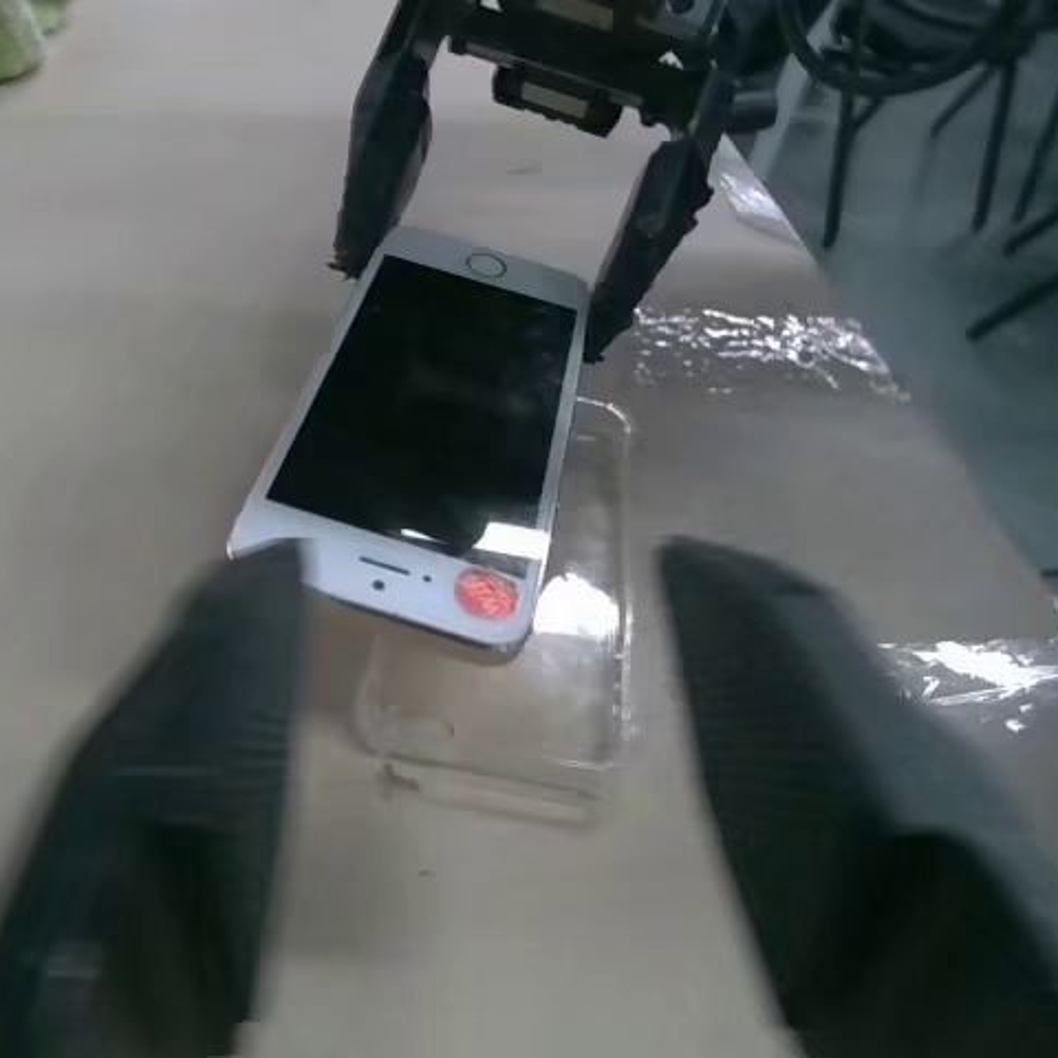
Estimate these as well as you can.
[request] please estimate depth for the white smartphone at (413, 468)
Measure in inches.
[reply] 7.1 inches.
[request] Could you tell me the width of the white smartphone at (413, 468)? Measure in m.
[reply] 0.058 meters.
